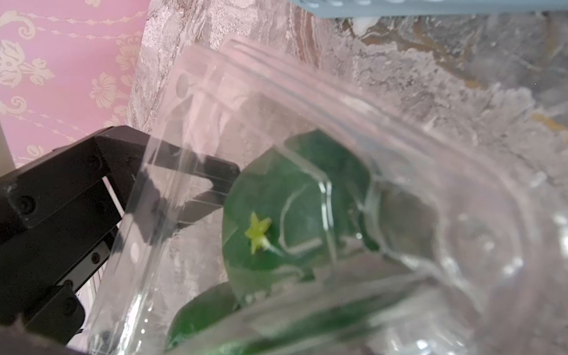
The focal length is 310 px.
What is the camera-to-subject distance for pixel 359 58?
0.504ft

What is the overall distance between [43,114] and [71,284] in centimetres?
42.0

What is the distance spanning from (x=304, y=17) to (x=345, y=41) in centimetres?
3.9

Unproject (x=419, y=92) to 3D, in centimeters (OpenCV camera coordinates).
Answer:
(5.3, -3.1, 13.0)

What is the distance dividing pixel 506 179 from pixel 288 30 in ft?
0.46

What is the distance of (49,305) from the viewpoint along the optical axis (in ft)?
0.44

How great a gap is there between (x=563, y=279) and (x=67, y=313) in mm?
191

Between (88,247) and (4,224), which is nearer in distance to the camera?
(4,224)

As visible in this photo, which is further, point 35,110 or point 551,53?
point 35,110

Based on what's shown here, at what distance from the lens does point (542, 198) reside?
9.9 centimetres

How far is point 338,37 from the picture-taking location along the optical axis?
16.5 cm

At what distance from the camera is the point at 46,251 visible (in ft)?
0.47

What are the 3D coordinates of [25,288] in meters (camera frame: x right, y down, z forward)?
(-0.116, 0.047, 0.132)

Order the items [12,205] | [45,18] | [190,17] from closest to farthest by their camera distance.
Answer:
[12,205], [190,17], [45,18]

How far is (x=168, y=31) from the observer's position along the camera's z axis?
35.7 cm

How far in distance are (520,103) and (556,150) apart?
1.7 centimetres

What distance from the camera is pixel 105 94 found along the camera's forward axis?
0.49 metres

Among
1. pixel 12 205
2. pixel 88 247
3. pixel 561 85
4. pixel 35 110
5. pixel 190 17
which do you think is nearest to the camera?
pixel 561 85

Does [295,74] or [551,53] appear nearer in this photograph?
[551,53]

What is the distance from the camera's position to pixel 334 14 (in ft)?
0.52

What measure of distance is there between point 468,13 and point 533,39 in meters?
0.02

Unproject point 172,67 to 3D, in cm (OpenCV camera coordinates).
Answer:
(-11.4, -10.3, 31.4)

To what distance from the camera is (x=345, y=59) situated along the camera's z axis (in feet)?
0.53
